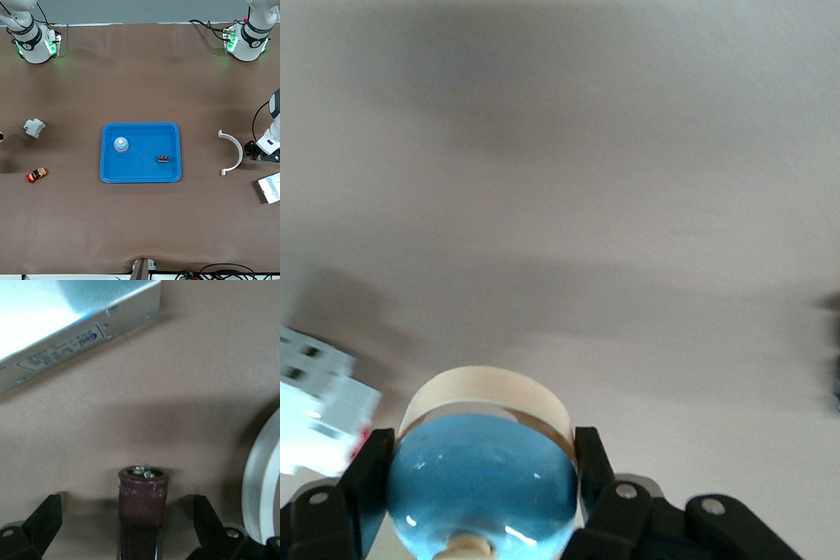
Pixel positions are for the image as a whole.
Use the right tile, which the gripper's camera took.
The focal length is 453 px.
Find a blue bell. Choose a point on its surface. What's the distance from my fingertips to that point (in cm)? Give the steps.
Where the fingertips would meet: pixel (484, 446), depth ≈ 16.4 cm
Blue bell: pixel (481, 484), depth ≈ 11.5 cm
Ahead = object depth − fingertip depth = 11.5 − 16.4 = -4.9 cm
Right of the fingertips ≈ 0.3 cm
Down from the fingertips ≈ -0.8 cm
Straight-line distance = √(ahead² + right² + down²) = √((-4.9)² + 0.3² + (-0.8)²) = 5.0 cm
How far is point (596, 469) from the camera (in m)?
0.125
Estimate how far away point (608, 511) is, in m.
0.104
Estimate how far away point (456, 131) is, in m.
0.183
